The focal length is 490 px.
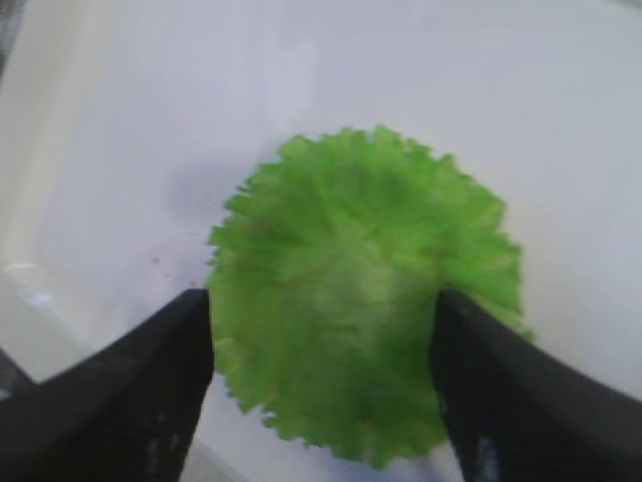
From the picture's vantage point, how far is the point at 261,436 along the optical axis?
213 millimetres

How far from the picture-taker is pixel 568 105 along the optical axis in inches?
6.24

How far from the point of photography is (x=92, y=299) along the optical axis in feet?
0.813

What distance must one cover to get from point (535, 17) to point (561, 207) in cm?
6.2

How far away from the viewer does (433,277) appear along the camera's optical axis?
6.32 inches

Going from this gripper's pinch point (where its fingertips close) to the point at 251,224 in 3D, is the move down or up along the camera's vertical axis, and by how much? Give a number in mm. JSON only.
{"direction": "up", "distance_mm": 26}

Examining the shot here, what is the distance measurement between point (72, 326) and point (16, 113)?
0.110m

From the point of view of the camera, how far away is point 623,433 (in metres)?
0.059

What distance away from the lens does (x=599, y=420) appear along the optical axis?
6.3 centimetres

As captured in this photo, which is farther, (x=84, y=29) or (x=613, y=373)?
(x=84, y=29)

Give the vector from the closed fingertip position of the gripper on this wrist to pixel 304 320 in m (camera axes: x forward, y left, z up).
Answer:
(0.056, 0.007, -0.009)

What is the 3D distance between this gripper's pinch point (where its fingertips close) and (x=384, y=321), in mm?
51

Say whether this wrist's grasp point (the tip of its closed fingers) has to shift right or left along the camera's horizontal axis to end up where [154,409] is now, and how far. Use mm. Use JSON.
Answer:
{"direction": "left", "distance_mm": 29}

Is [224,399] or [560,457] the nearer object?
[560,457]

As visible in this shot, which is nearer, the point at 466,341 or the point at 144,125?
the point at 466,341

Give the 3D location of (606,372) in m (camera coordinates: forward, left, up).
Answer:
(0.161, -0.092, -0.048)

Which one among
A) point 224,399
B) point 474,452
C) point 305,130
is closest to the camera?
point 474,452

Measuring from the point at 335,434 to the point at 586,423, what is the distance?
12.5 centimetres

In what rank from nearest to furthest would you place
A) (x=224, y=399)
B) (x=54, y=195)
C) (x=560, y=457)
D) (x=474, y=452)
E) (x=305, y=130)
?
(x=560, y=457) < (x=474, y=452) < (x=305, y=130) < (x=224, y=399) < (x=54, y=195)

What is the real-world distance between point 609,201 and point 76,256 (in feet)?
0.776

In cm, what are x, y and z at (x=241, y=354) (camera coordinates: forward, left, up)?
(18.8, 3.2, -4.9)

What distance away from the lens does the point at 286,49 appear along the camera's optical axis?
0.647 feet

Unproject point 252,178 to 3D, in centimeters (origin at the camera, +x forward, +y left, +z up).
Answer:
(18.5, 2.7, 1.8)

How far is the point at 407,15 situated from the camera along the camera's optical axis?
6.97 inches

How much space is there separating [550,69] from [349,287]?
97 mm

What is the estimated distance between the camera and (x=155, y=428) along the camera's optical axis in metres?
0.087

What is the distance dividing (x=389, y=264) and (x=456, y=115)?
0.189 ft
